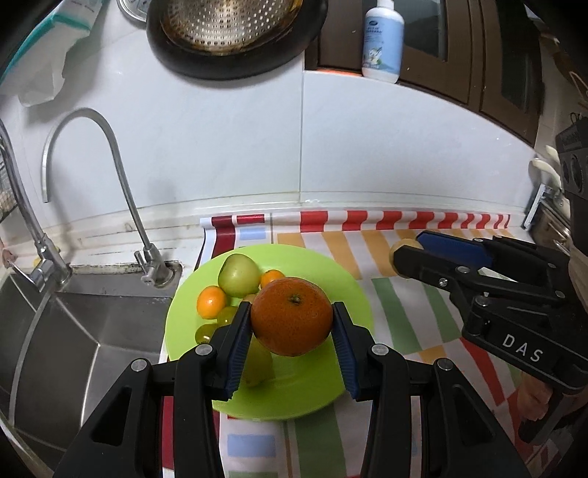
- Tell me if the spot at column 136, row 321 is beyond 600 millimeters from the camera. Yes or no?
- No.
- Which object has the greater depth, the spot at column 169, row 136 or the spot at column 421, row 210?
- The spot at column 421, row 210.
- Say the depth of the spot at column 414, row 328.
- 226 millimeters.
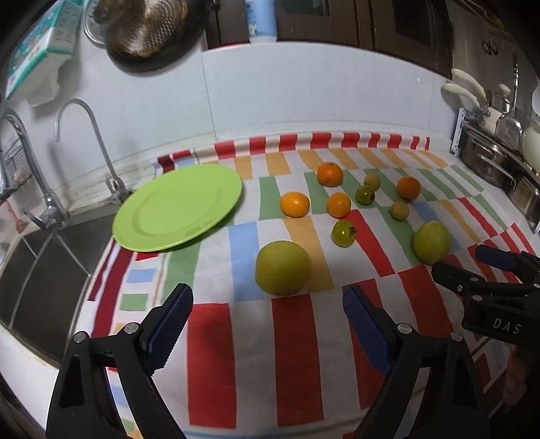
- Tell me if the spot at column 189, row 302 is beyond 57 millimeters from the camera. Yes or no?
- Yes.
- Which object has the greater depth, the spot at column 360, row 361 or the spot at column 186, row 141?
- The spot at column 186, row 141.
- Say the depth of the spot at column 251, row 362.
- 141 millimeters.
